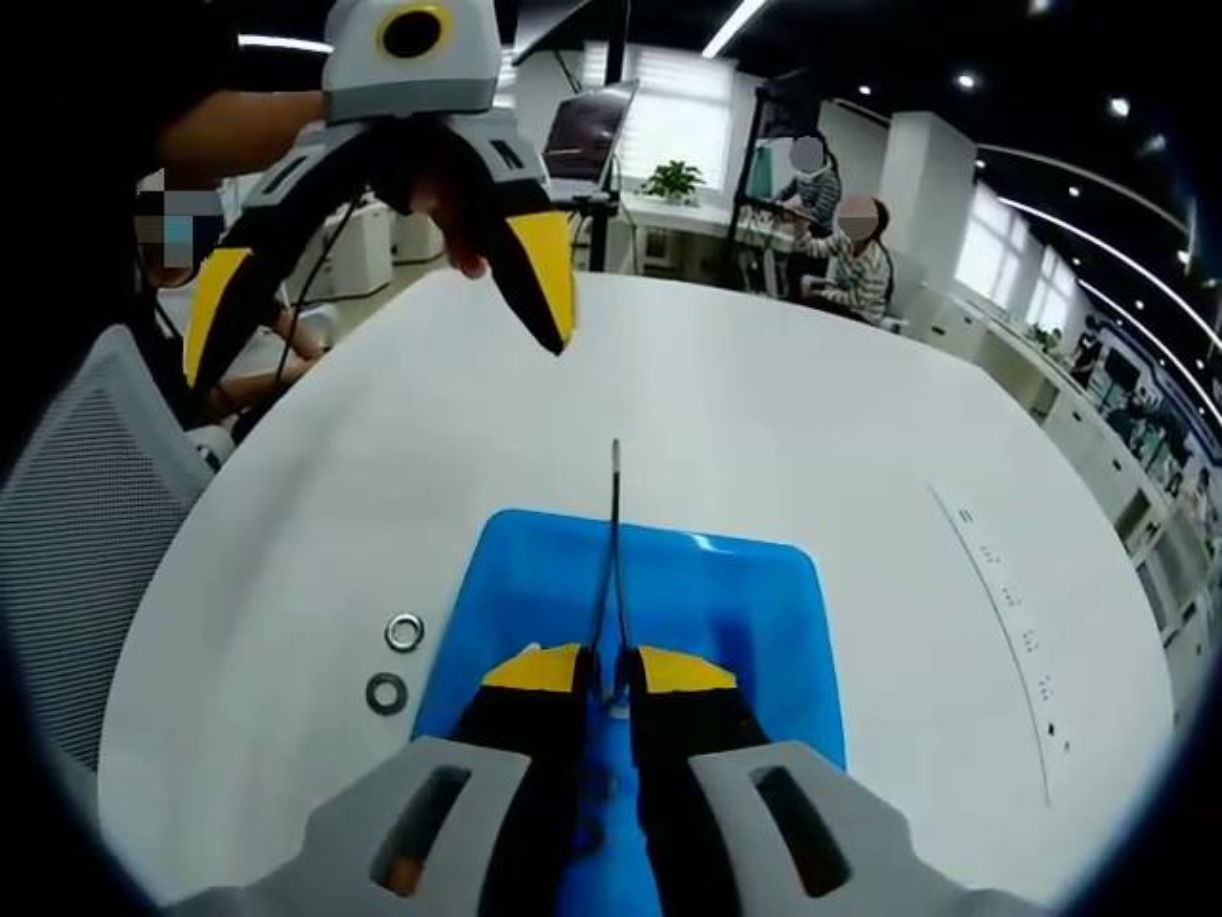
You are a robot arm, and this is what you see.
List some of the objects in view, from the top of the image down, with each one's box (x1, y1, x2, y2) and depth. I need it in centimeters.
1. computer monitor: [544, 82, 638, 187]; 58.7 cm
2. green potted plant: [642, 160, 703, 204]; 237.3 cm
3. gray mesh chair: [880, 250, 928, 334]; 156.8 cm
4. blue plastic tray: [414, 510, 846, 917]; 15.5 cm

